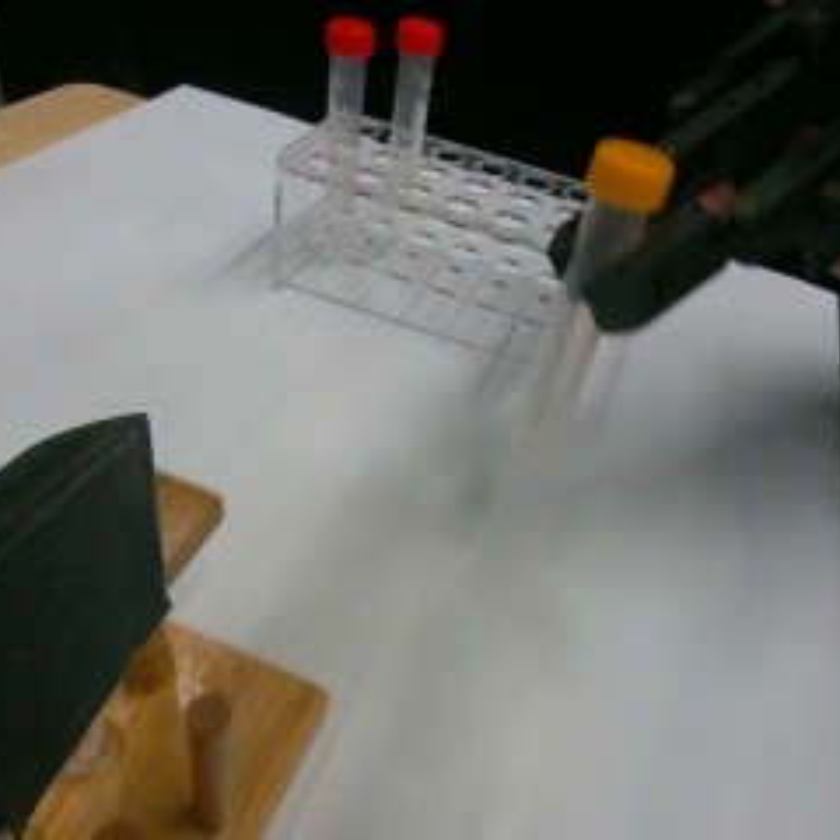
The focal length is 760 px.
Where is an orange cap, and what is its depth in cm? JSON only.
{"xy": [628, 176], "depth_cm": 19.6}
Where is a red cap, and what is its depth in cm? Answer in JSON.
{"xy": [344, 43], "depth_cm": 34.5}
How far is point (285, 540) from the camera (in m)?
0.283
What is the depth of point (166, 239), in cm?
42.2
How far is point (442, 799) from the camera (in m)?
0.222
